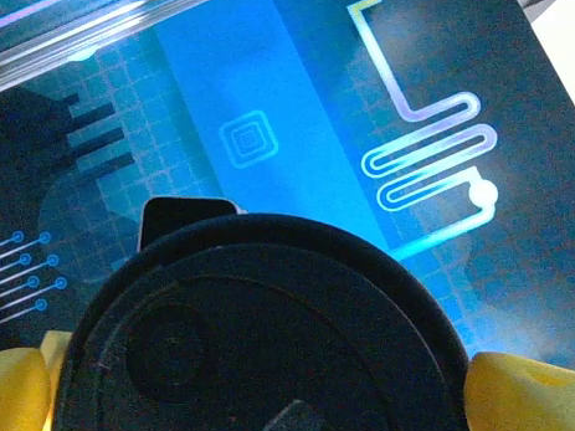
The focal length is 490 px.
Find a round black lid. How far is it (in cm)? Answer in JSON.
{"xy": [261, 355], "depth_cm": 9.4}
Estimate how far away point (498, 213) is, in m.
0.681
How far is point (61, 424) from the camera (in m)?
0.095
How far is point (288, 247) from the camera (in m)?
0.100
